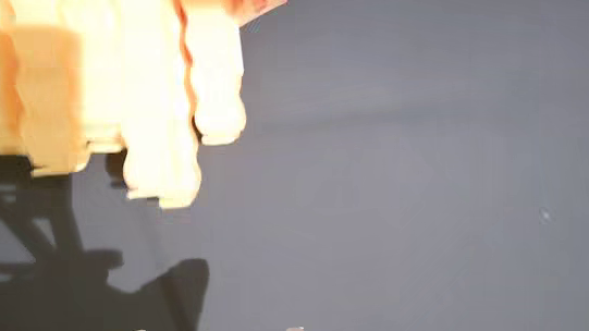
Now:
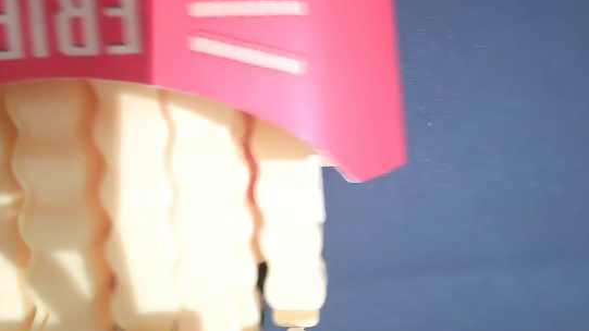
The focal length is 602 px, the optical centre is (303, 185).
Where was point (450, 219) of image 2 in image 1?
[353, 74]
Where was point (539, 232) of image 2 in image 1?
[438, 89]
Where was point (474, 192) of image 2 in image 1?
[373, 52]
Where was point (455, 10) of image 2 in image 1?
out of view
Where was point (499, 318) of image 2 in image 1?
[409, 167]
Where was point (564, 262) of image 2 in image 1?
[467, 118]
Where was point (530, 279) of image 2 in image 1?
[435, 131]
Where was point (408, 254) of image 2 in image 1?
[319, 104]
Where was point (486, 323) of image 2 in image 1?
[396, 171]
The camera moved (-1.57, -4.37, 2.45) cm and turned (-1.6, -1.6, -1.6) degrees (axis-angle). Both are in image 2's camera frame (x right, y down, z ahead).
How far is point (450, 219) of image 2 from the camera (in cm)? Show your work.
In image 1: (353, 74)
Lens distortion: small
Corrected for the turn = (353, 74) rotated by (1.6, 1.6, 1.6) degrees = (374, 58)
Shift in y = 58 − 219 = -161 px
Pixels from centre = 58 − 185 = -127 px
Depth = (focal length × move down − pixels from centre × move ahead) ÷ shift = (602 × (-4.37) − (-127) × 2.45) ÷ (-161) = (-2630.74 − (-311.15)) ÷ (-161) = -2319.59 ÷ (-161) = 14.4 cm
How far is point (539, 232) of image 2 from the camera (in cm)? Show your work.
In image 1: (438, 89)
Lens distortion: too large to triangulate
Estimated depth ≈ 14.3 cm
